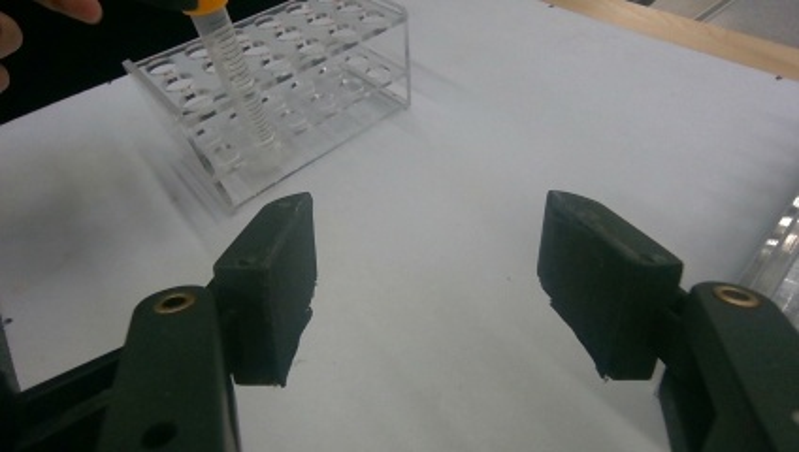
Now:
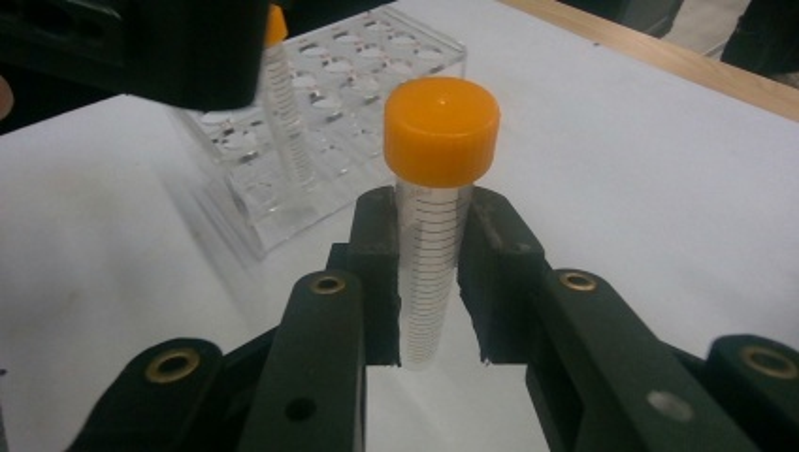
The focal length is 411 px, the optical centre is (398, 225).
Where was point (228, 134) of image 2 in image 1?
[190, 99]
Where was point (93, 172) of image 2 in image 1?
[80, 152]
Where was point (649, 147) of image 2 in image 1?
[593, 95]
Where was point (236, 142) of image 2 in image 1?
[195, 104]
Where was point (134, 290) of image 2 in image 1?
[121, 248]
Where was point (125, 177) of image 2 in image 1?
[109, 155]
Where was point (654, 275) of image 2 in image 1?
hidden
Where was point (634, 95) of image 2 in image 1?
[583, 49]
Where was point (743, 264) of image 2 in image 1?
[670, 190]
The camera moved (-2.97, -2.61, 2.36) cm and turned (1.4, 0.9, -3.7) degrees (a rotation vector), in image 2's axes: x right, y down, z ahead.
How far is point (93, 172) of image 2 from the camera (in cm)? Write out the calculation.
Match in image 1: (80, 152)
Lens distortion: small
Corrected for the turn = (80, 152) rotated by (-1.4, -0.9, 3.7) degrees = (76, 141)
Disparity in y = 141 - 172 = -31 px
Pixels from centre = 141 - 225 = -84 px
Depth = (focal length * move down - pixels from centre * move ahead) / disparity = (411 * (-2.61) - (-84) * 2.36) / (-31) = (-1072.71 - (-198.24)) / (-31) = -874.47 / (-31) = 28.2 cm
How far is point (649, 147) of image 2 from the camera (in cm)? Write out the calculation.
Match in image 1: (593, 95)
Lens distortion: small
Corrected for the turn = (593, 95) rotated by (-1.4, -0.9, 3.7) degrees = (591, 119)
Disparity in x = 591 - 649 = -58 px
Pixels from centre = 591 - 398 = 193 px
Depth = (focal length * move right - pixels from centre * move ahead) / disparity = (411 * (-2.97) - 193 * 2.36) / (-58) = (-1220.67 - 455.48) / (-58) = -1676.15 / (-58) = 28.9 cm
